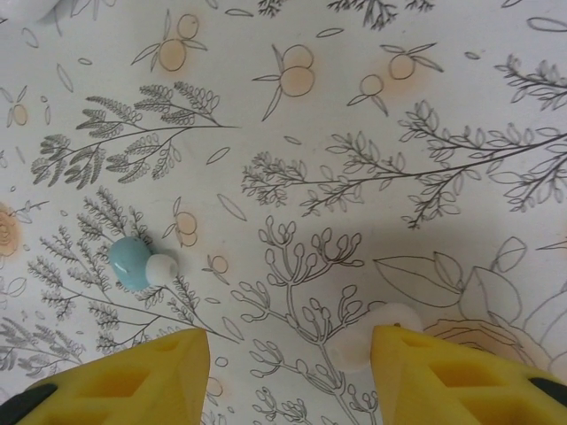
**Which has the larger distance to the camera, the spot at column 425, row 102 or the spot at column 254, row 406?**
the spot at column 254, row 406

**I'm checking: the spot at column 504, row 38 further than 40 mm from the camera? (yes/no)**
yes

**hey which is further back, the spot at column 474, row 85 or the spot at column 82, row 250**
the spot at column 82, row 250

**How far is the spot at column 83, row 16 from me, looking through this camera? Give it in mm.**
132 mm

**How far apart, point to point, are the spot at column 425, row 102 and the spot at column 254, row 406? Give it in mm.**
126 mm

